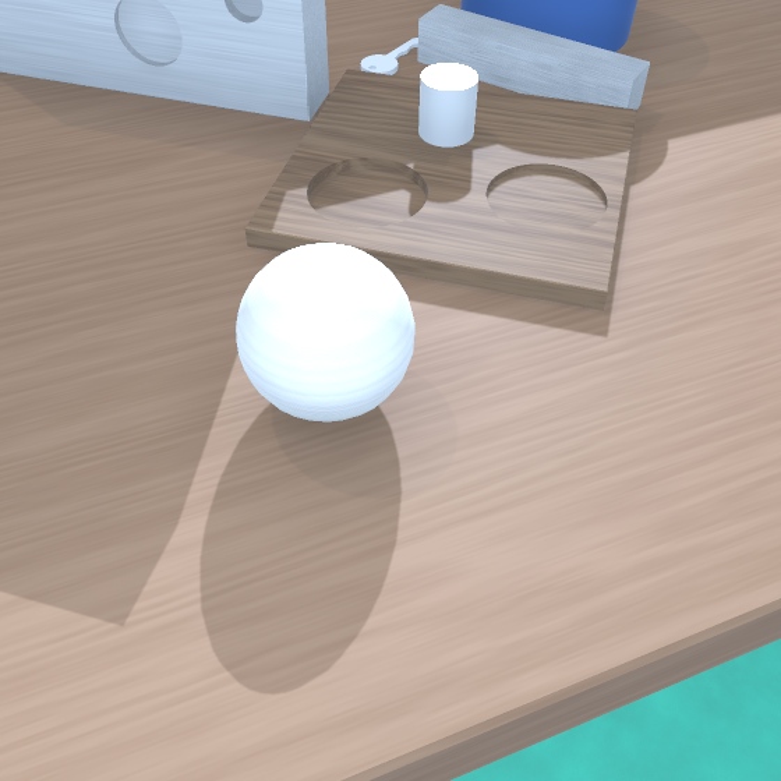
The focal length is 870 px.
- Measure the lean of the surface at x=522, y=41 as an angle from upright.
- 88°
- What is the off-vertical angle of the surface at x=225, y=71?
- 0°
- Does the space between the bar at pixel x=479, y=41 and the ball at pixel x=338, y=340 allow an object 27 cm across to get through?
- no
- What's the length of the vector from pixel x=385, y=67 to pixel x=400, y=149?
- 9 cm
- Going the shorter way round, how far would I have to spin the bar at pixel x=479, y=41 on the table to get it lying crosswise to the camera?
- 33°
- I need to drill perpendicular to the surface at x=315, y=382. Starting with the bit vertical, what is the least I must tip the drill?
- 77°
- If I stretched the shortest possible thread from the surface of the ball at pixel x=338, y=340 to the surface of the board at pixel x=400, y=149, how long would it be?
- 4 cm
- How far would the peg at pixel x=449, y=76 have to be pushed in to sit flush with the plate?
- 3 cm
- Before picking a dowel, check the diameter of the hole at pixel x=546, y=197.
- 5 cm
